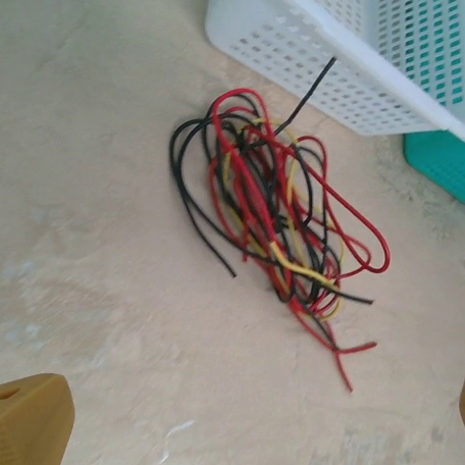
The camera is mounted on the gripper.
Measuring sideways from the white basket at (375, 82), which edge of the frame, right or left, could a ruler reach in the shortest distance?
A: right B: left

A

Does the left side of the frame lie nearer to the white basket at (375, 82) than the right side does?
A: yes B: no

B

